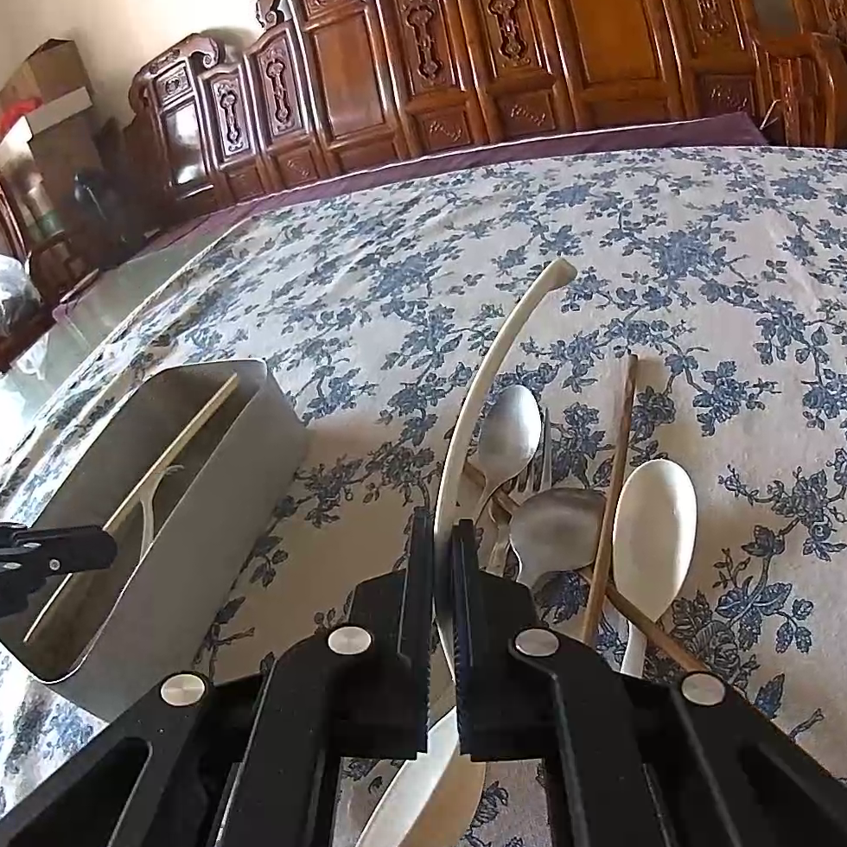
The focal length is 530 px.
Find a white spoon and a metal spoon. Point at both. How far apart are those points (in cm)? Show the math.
White spoon: pixel (658, 511), depth ≈ 19.0 cm
Metal spoon: pixel (557, 526), depth ≈ 20.9 cm
Difference across the image ≈ 3.7 cm
Depth difference = 20.9 − 19.0 = 1.9 cm
Distance = √(difference across the image² + depth difference²) = √(3.7² + 1.9²) = 4.2 cm
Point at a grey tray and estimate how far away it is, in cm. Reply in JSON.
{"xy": [134, 624], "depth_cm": 18.0}
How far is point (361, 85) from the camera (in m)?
1.243
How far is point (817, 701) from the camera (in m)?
0.124
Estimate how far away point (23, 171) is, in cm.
141.4
